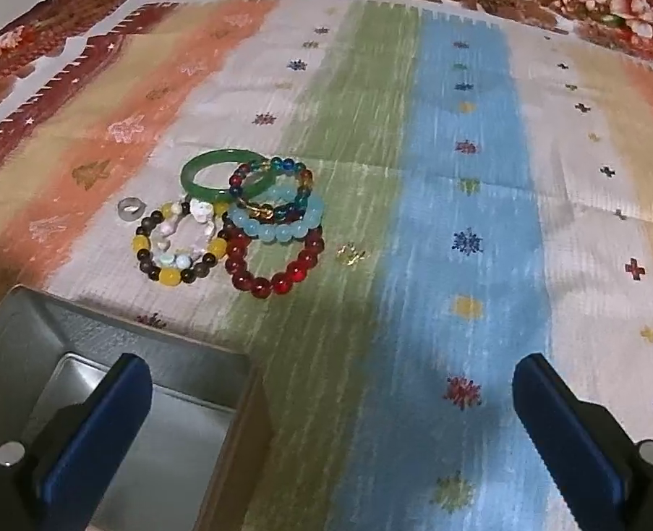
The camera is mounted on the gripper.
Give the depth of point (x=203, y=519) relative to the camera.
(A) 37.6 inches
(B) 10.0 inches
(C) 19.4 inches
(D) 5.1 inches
D
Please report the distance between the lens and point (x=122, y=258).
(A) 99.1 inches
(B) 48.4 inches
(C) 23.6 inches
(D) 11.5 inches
D
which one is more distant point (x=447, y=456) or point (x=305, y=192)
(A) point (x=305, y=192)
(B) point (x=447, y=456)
A
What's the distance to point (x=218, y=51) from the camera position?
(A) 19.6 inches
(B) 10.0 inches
A
